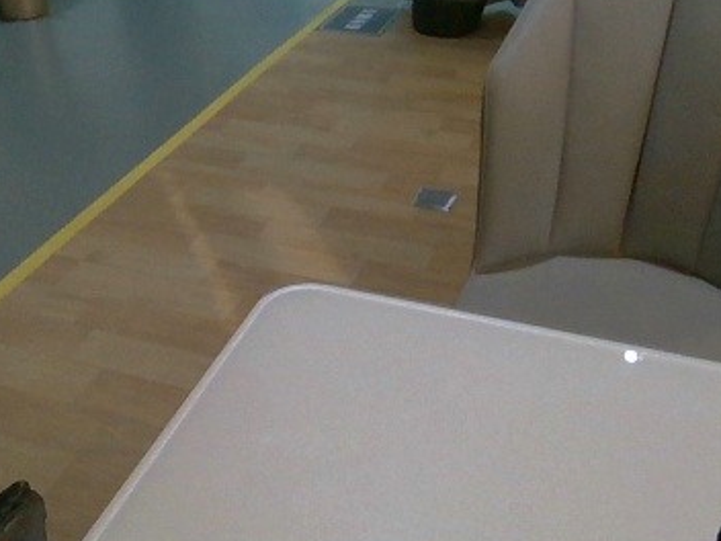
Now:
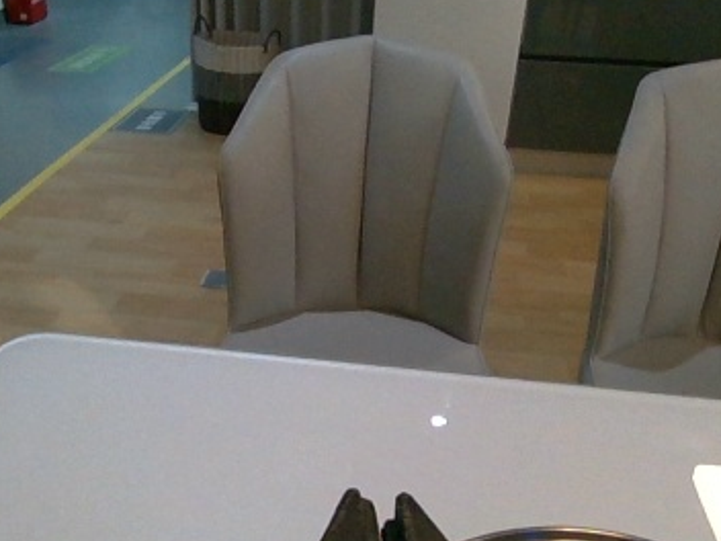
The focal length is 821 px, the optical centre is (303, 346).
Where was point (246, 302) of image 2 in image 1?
[495, 241]
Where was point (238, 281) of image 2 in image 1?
[490, 217]
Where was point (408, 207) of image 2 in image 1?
[704, 142]
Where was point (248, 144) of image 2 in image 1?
[521, 57]
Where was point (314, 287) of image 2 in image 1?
[572, 228]
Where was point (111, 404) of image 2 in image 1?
[402, 382]
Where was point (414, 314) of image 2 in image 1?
[690, 267]
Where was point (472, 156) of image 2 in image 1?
out of view
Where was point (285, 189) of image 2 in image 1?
[556, 113]
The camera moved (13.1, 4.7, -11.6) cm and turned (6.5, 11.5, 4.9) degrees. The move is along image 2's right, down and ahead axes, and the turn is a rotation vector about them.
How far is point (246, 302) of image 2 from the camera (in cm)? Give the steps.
In image 1: (495, 241)
Lens distortion: small
Without the rotation = (495, 241) rotated by (-6.5, -11.5, -4.9) degrees = (321, 328)
Shift in x = 321 - 246 = 75 px
Pixels from centre = 321 - 303 = 18 px
Depth = (focal length * move right - pixels from centre * move ahead) / shift = (821 * 13.1 - 18 * (-11.6)) / 75 = (10755.1 - (-208.8)) / 75 = 10963.9 / 75 = 146.2 cm
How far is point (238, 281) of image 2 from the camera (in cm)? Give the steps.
In image 1: (490, 217)
Lens distortion: small
Without the rotation = (490, 217) rotated by (-6.5, -11.5, -4.9) degrees = (314, 305)
Shift in x = 314 - 238 = 76 px
Pixels from centre = 314 - 303 = 11 px
Depth = (focal length * move right - pixels from centre * move ahead) / shift = (821 * 13.1 - 11 * (-11.6)) / 76 = (10755.1 - (-127.6)) / 76 = 10882.7 / 76 = 143.2 cm
